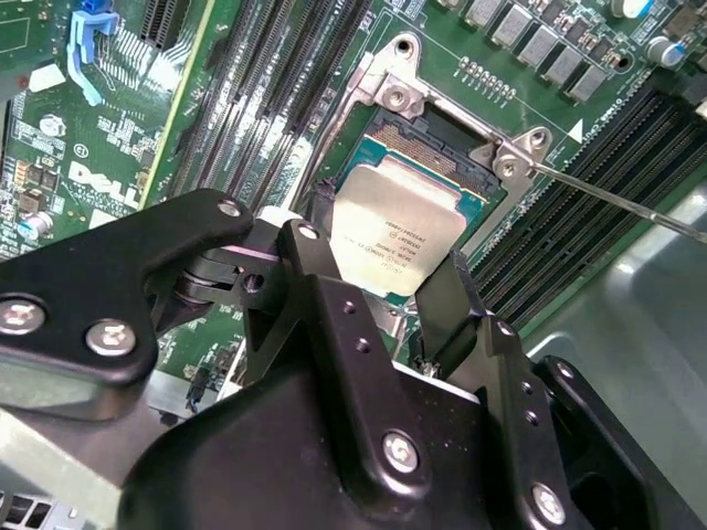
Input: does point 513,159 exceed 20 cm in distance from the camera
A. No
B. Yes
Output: A
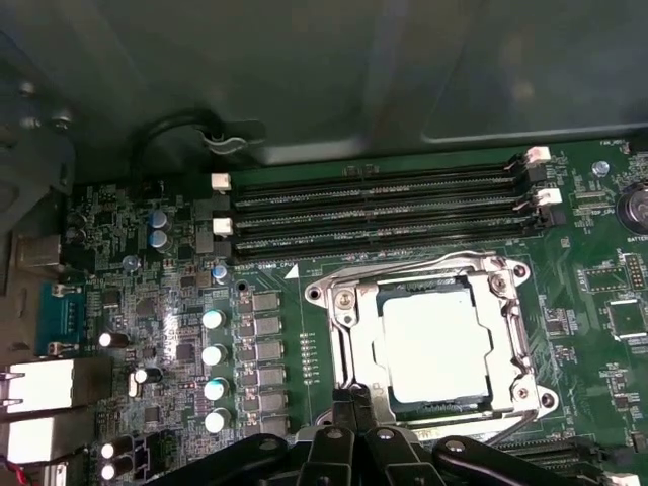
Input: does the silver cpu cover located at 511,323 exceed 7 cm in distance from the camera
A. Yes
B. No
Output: A
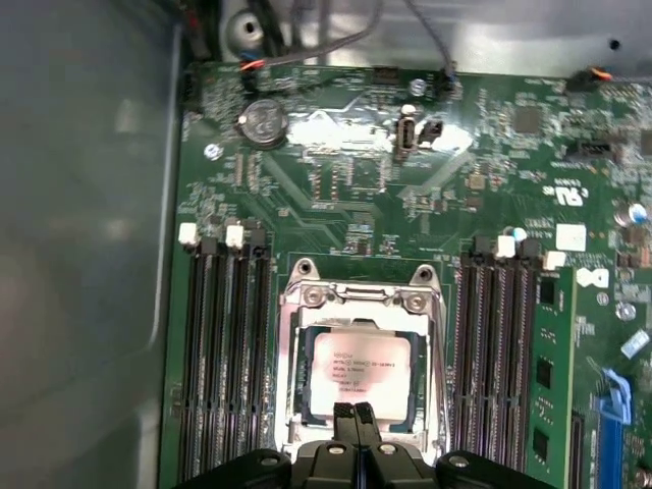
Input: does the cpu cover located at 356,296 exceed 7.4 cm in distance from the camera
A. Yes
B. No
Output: A
